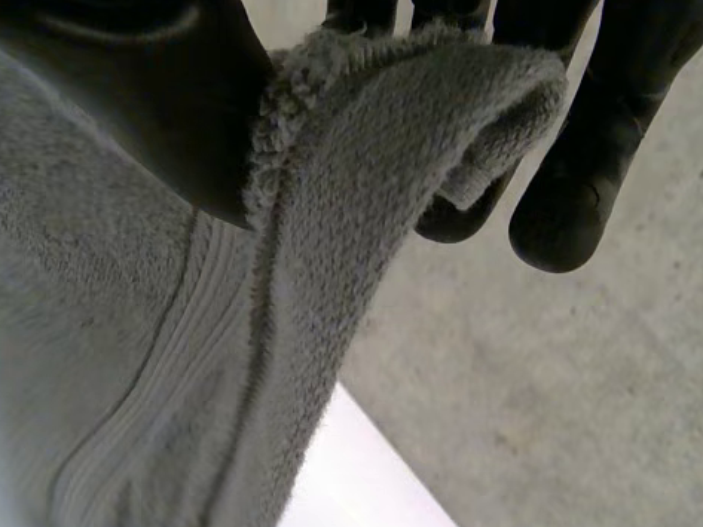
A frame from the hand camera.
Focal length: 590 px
How far are pixel 350,434 and pixel 674,281 from each other?
(A) 972 millimeters
(B) 373 millimeters
(C) 602 millimeters
(D) 231 millimeters
B
pixel 626,198 vs pixel 405,315, which is further away
(A) pixel 626,198
(B) pixel 405,315
B
I need the actual distance from pixel 626,198 to pixel 299,506, not the on-screen one.
(A) 213 millimeters
(B) 436 millimeters
B
Distance of pixel 326,469 from the lens?
(A) 563 millimeters
(B) 1044 millimeters
(C) 303 millimeters
(D) 1936 millimeters
A
Which one is more in the foreground, pixel 674,281 or pixel 299,506?
(A) pixel 299,506
(B) pixel 674,281
A
Estimate depth: pixel 350,434.
(A) 981 millimeters
(B) 643 millimeters
B
So how far away from us is pixel 580,446 in this picture?
(A) 1299 millimeters
(B) 606 millimeters
(C) 2787 millimeters
(D) 282 millimeters
B
Now find how far pixel 405,315 is from pixel 326,469.
(A) 365 millimeters
(B) 114 millimeters
(C) 204 millimeters
(D) 63 millimeters
C
